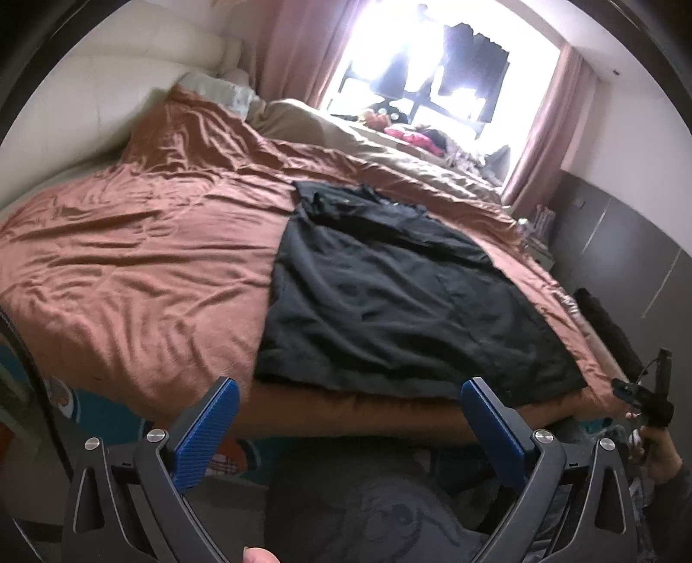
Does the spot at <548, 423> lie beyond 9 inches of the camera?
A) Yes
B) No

A

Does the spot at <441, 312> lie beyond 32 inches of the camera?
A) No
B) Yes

A

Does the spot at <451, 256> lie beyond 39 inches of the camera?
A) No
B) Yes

A

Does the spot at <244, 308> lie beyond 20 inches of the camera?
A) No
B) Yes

A

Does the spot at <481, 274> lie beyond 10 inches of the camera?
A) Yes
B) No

A

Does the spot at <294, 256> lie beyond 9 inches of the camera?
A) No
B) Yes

B

